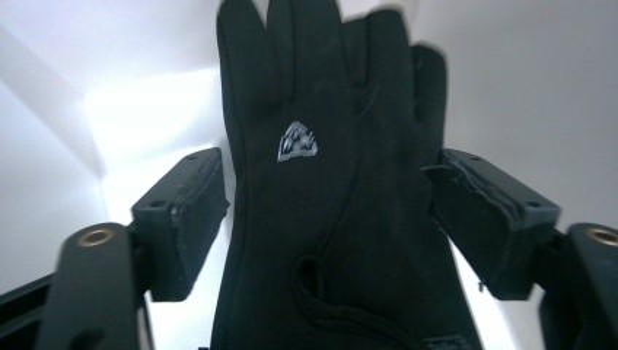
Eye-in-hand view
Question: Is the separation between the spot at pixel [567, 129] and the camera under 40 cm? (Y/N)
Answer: Y

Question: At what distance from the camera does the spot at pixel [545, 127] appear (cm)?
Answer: ~23.6 cm

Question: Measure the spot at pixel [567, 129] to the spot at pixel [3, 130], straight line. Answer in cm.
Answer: ~36.9 cm

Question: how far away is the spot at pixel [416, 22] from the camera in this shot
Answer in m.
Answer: ~0.259 m

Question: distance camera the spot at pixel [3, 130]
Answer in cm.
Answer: ~17.9 cm

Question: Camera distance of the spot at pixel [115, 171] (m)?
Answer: ~0.202 m

